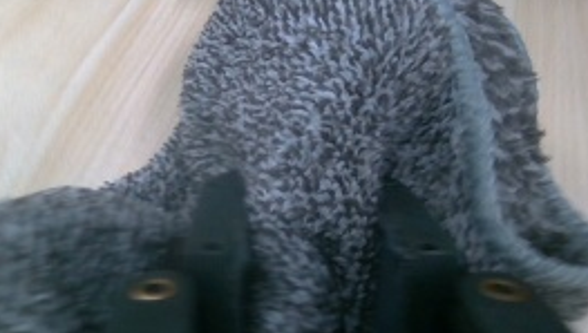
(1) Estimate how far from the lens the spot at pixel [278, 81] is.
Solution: The spot at pixel [278, 81] sits about 94mm away.
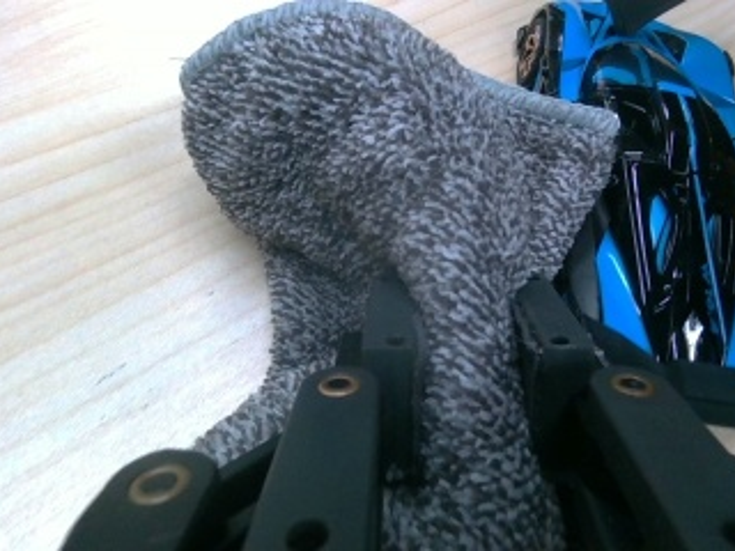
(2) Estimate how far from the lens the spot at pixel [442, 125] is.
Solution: The spot at pixel [442, 125] sits about 87mm away.
